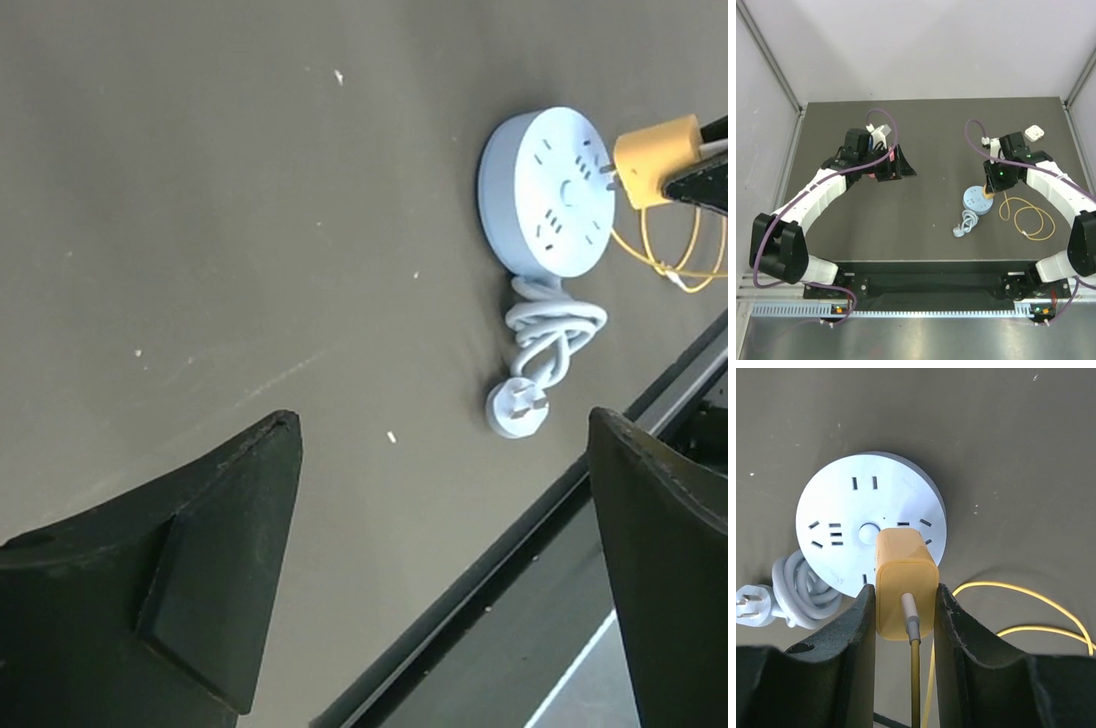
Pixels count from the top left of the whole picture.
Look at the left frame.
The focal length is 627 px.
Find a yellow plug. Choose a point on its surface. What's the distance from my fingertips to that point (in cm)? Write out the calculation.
Where the fingertips would meet: pixel (442, 425), depth ~ 14.9 cm
Yellow plug: pixel (656, 156), depth ~ 33.8 cm
Ahead = object depth - fingertip depth = 33.8 - 14.9 = 18.9 cm
Right of the fingertips ~ 11.8 cm
Down from the fingertips ~ -12.2 cm
Total distance = sqrt(ahead**2 + right**2 + down**2) = sqrt(18.9**2 + 11.8**2 + (-12.2)**2) = 25.4 cm
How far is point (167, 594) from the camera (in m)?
0.080
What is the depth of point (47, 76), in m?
0.217
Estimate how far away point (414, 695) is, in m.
0.383
